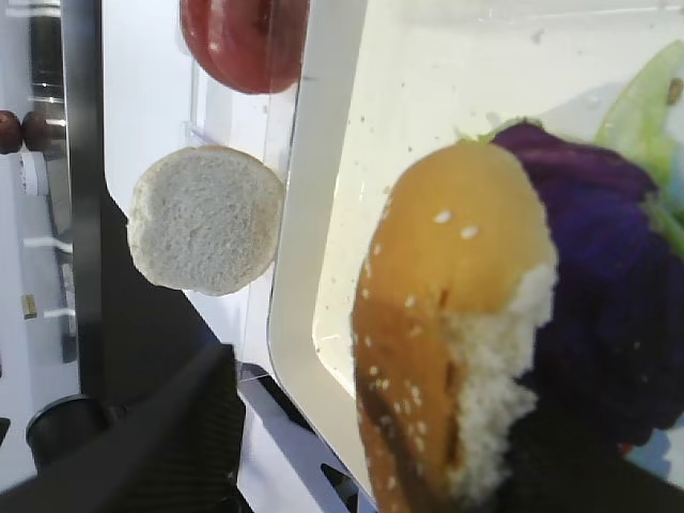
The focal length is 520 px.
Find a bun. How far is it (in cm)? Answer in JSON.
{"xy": [207, 203], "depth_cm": 27.7}
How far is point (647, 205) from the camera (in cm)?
11.8
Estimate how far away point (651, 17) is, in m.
0.142
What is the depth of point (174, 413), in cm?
8.7
